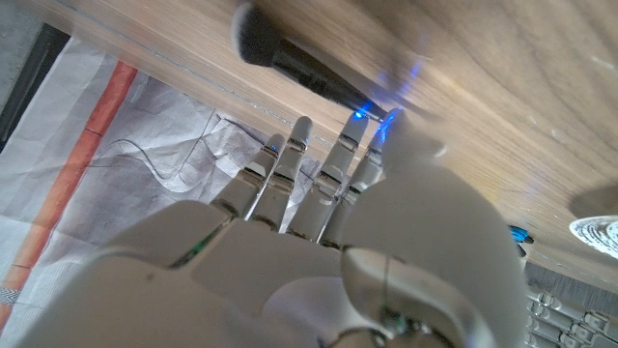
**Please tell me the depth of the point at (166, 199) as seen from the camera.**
538 mm

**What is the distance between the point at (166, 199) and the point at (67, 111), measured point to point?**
272 mm

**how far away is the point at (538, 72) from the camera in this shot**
85 mm

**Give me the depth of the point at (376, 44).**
108 mm

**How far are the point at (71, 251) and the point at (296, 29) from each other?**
706 mm

